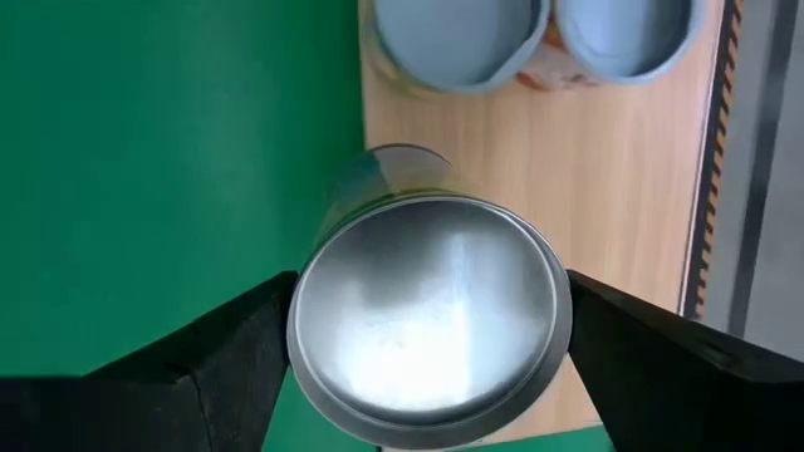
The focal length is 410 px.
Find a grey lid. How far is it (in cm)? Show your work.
Position in the image: (461, 43)
Edge pixels: (385, 45), (535, 45)
Span in pixels = 535 − 385 = 150 px
Physical span ≈ 5.9 cm
Distance = focal length × physical span ÷ span in pixels = 410 × 5.9 ÷ 150 = 16.1 cm
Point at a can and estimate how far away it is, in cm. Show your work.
Position in the image: (616, 42)
Edge pixels: (539, 45), (689, 45)
Span in pixels = 689 − 539 = 150 px
Physical span ≈ 5.8 cm
Distance = focal length × physical span ÷ span in pixels = 410 × 5.8 ÷ 150 = 15.9 cm
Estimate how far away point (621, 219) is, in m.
0.247
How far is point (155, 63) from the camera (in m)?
0.225
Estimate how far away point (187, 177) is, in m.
0.241
